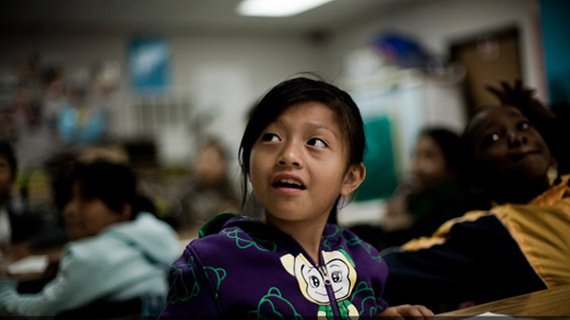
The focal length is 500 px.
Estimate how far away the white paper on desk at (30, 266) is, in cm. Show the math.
Edges: (8, 266), (48, 263)
True size ≈ 14.6 cm
Size in pixels = √((48 − 8)² + (266 − 263)²) = 40 px
Distance = focal length × true size ÷ size in pixels = 500 × 14.6 ÷ 40 = 182.5 cm
